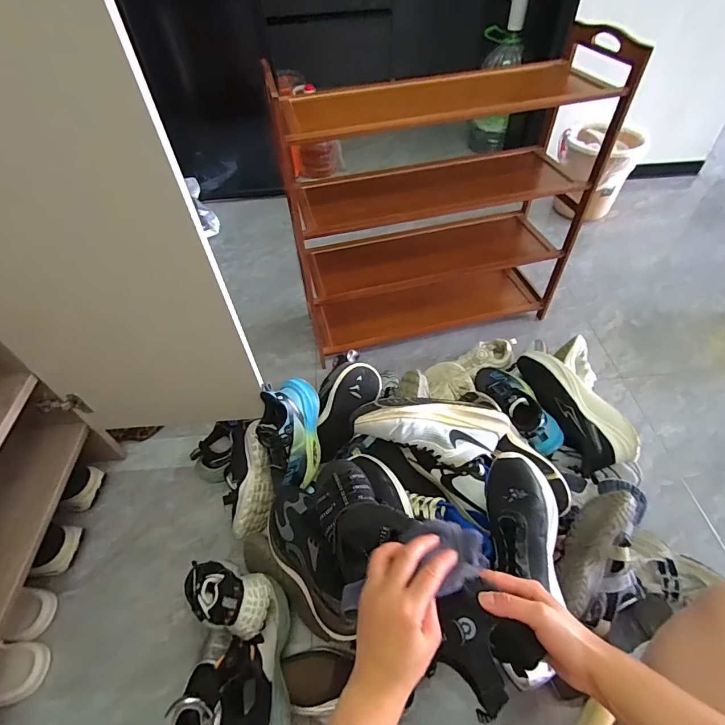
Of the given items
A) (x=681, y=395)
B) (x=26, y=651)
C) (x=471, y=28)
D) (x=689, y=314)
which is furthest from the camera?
(x=471, y=28)

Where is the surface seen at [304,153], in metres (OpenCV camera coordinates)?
(-0.237, -0.848, 1.652)

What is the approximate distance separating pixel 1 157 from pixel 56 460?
52.0 cm

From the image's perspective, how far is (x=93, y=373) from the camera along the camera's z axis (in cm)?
77.6

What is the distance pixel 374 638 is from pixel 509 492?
0.356 meters

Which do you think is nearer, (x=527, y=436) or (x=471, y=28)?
(x=527, y=436)

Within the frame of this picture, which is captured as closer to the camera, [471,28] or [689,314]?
[689,314]

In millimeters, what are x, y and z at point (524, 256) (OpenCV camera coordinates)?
(445, -290, 1119)

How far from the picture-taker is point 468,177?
3.435ft

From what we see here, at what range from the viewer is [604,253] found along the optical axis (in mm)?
1449

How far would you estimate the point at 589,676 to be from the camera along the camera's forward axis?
35.1 cm

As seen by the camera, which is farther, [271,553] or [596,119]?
[596,119]

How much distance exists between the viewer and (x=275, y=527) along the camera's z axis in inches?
28.48

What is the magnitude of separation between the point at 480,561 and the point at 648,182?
1.677 meters

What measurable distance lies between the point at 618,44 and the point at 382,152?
3.706ft

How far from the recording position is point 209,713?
2.019ft

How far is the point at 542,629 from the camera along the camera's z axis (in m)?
0.367

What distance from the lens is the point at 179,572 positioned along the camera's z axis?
2.574ft

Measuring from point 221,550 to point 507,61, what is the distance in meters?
1.930

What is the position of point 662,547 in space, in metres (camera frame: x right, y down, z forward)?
(0.502, 0.310, 0.682)

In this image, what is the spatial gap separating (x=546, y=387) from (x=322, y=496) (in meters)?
0.508

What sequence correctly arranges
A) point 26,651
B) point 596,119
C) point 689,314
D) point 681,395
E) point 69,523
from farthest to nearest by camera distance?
point 596,119 > point 689,314 > point 681,395 > point 69,523 > point 26,651

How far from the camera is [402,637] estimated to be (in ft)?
1.121
